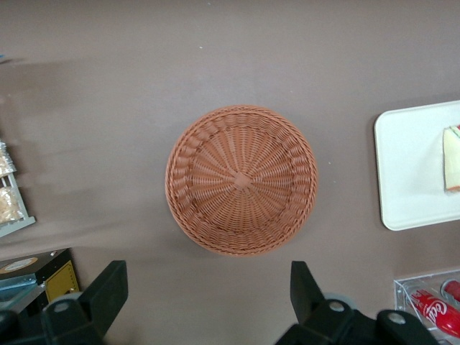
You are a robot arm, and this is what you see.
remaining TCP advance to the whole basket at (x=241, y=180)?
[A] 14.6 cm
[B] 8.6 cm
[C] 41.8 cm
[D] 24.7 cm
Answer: [C] 41.8 cm
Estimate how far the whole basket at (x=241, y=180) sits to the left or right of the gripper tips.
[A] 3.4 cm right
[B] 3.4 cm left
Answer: [A] 3.4 cm right
